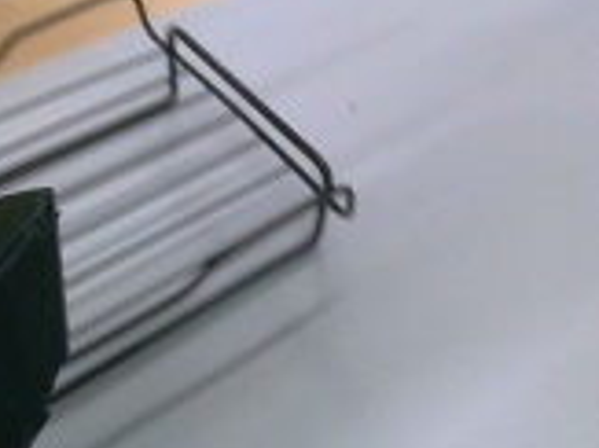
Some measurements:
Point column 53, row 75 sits 38.7 cm from the camera.
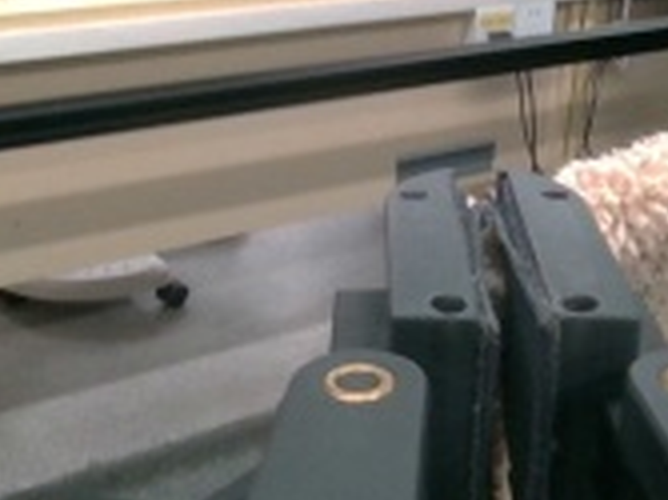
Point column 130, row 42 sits 121.1 cm from the camera.
